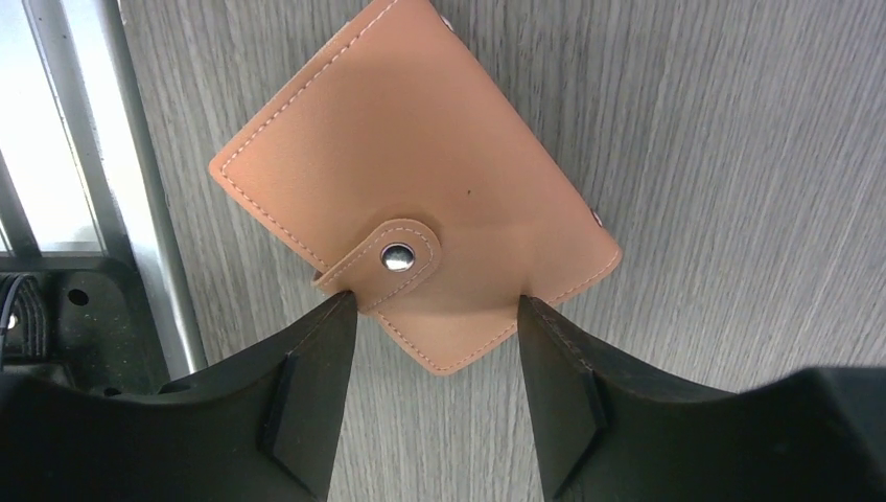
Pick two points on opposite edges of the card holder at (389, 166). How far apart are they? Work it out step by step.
True size ≈ 9.4 cm
Edges: (302, 69), (516, 309)
Size in pixels = √((516 - 302)² + (309 - 69)²) = 322 px
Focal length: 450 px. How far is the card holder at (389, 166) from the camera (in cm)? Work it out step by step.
Distance = focal length · true size / size in pixels = 450 · 9.4 / 322 = 13.1 cm
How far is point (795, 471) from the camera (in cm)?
3.7
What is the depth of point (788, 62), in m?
0.136
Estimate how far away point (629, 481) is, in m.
0.064
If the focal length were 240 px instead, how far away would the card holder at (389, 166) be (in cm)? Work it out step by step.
Distance = focal length · true size / size in pixels = 240 · 9.4 / 322 = 7.0 cm
